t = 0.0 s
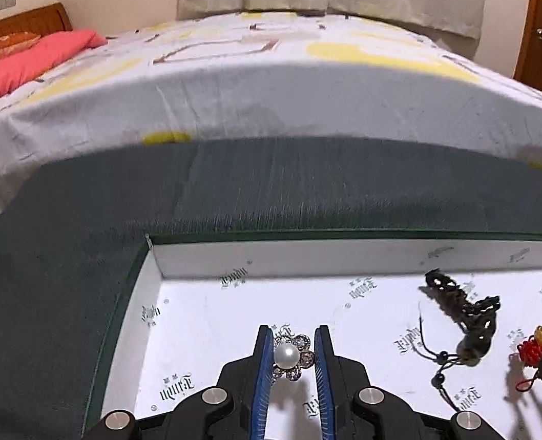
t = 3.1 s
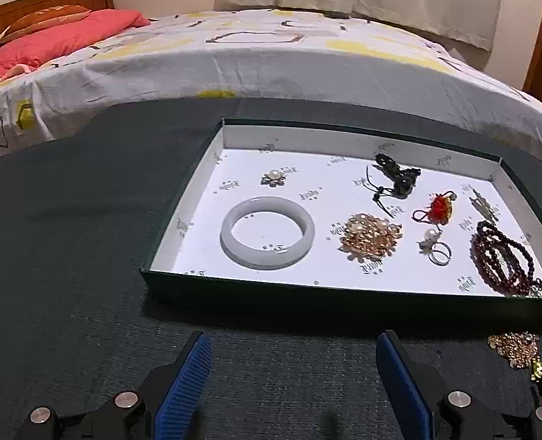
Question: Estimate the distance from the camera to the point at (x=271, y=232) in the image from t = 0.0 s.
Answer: It's about 17.2 cm away.

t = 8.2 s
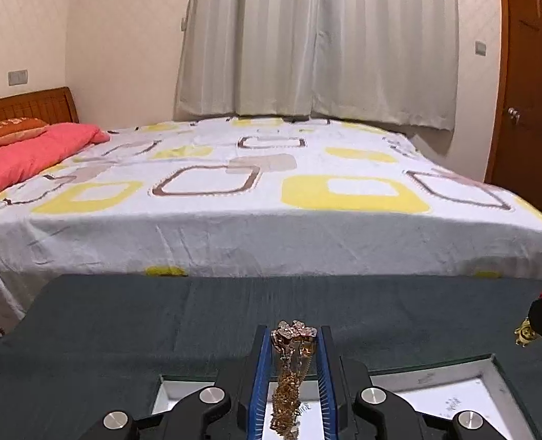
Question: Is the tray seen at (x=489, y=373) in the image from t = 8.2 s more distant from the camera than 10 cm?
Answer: Yes

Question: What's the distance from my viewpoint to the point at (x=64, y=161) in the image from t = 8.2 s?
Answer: Depth: 108.6 cm.

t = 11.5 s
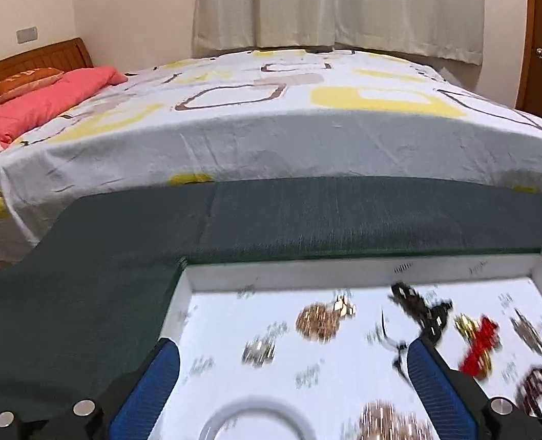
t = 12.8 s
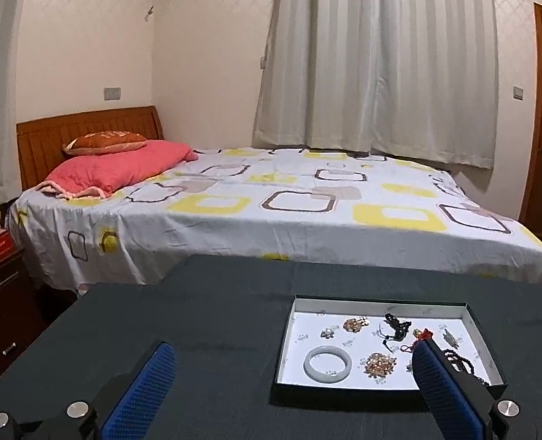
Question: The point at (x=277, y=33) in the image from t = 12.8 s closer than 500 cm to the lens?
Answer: Yes

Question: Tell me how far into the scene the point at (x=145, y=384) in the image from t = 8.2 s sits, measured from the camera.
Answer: It's about 26.8 cm away.

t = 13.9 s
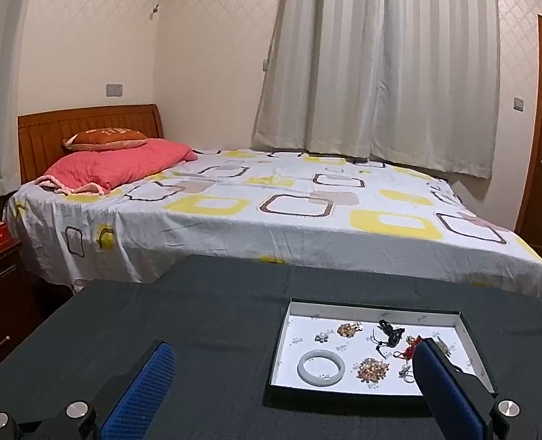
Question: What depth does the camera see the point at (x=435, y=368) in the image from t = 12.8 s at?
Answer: I'd estimate 8.2 cm.

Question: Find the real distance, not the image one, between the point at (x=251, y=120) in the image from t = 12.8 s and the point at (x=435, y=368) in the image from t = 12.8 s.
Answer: Looks like 226.9 cm.

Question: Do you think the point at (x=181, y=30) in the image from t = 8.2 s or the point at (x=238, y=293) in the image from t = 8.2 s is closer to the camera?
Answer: The point at (x=238, y=293) in the image from t = 8.2 s, I think.

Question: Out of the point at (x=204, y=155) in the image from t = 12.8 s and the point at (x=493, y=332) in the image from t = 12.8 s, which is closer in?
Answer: The point at (x=493, y=332) in the image from t = 12.8 s, I think.

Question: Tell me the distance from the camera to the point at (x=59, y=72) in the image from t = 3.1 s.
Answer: Somewhere near 58.6 cm.

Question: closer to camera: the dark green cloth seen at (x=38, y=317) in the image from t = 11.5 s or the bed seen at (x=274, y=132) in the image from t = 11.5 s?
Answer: I'd say the dark green cloth.

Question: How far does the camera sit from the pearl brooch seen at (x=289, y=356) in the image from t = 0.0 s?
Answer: Looks like 11.6 cm.

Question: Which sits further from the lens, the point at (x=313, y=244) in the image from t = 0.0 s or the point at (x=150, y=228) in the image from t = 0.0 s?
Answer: I'd go with the point at (x=150, y=228) in the image from t = 0.0 s.

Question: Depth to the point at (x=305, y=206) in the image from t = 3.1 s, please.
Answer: Approximately 26.6 cm.

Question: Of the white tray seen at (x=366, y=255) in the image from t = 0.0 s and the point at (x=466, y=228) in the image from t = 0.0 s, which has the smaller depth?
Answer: The white tray seen at (x=366, y=255) in the image from t = 0.0 s is in front.

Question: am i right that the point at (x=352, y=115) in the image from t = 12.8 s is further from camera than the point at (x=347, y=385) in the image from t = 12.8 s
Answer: Yes

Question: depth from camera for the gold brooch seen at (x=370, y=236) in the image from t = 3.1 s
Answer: About 22.9 cm from the camera.

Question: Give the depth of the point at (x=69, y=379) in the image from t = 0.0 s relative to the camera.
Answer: Around 13.6 cm.

